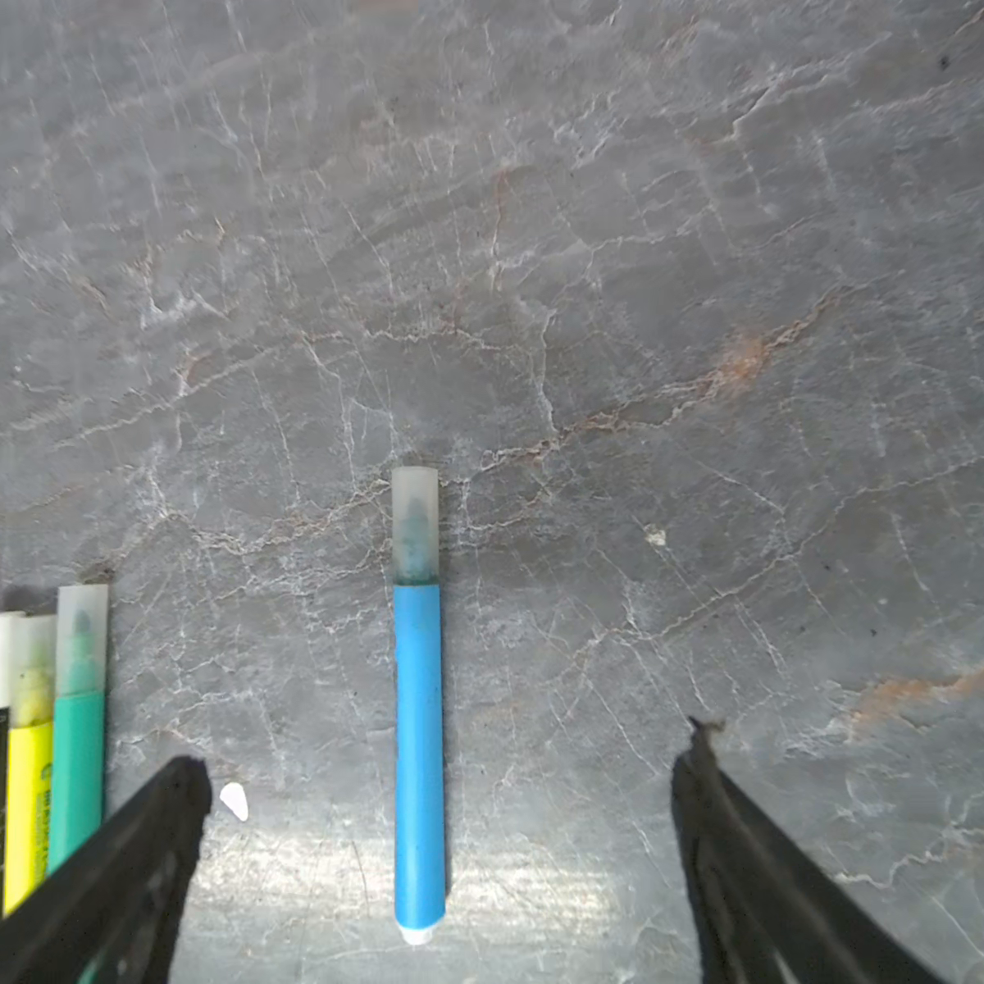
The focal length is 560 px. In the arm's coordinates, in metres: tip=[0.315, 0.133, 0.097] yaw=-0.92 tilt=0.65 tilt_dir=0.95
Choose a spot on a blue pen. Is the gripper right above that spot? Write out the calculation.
Blue pen: at (414, 483)
Going straight down, the gripper lands at: (485, 683)
Error right in the picture ~ -0.023 m
Error up in the picture ~ 0.061 m
Picture right, in the arm's axes = (cos(yaw), sin(yaw)) = (cos(-0.92), sin(-0.92)) = (0.606, -0.796)
Picture up, in the arm's axes = (-sin(yaw), cos(yaw)) = (0.796, 0.606)
Move = error right * picture right + error up * picture up = -0.023 * (0.606, -0.796) + 0.061 * (0.796, 0.606) = (0.035, 0.055) m
New position = tip + move = (0.315, 0.133) + (0.035, 0.055) = (0.350, 0.188) m
Length of the move = sqrt(0.035**2 + 0.055**2) = 0.065 m
Lined up (within 0.02 m)? 0.065 >= 0.02, so no
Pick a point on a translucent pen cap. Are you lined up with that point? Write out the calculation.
Translucent pen cap: at (80, 599)
Going straight down, the gripper lands at: (485, 683)
Error right in the picture ~ -0.144 m
Error up in the picture ~ 0.024 m
Picture right, in the arm's axes = (cos(yaw), sin(yaw)) = (cos(-0.92), sin(-0.92)) = (0.606, -0.796)
Picture up, in the arm's axes = (-sin(yaw), cos(yaw)) = (0.796, 0.606)
Move = error right * picture right + error up * picture up = -0.144 * (0.606, -0.796) + 0.024 * (0.796, 0.606) = (-0.068, 0.129) m
New position = tip + move = (0.315, 0.133) + (-0.068, 0.129) = (0.247, 0.262) m
Length of the move = sqrt((-0.068)**2 + 0.129**2) = 0.146 m
Lined up (within 0.02 m)? 0.146 >= 0.02, so no
